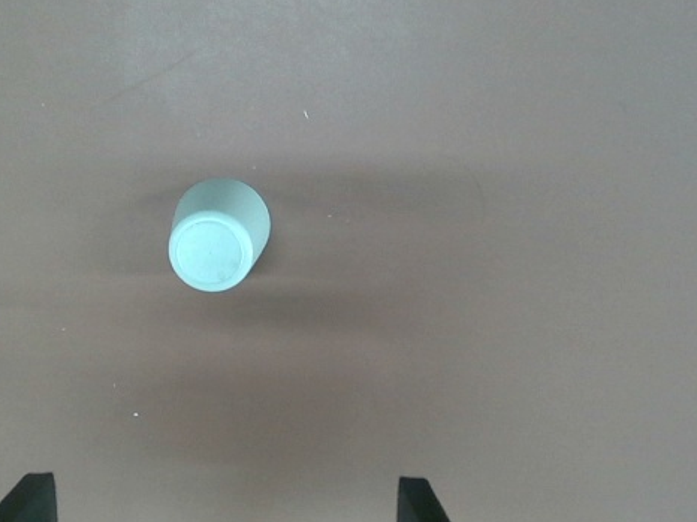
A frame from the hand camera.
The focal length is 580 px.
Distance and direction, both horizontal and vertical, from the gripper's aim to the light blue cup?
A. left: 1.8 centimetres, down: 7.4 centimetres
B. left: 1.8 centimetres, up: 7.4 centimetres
B. left: 1.8 centimetres, up: 7.4 centimetres
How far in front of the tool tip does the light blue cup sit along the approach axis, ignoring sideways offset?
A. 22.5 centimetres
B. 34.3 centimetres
A. 22.5 centimetres
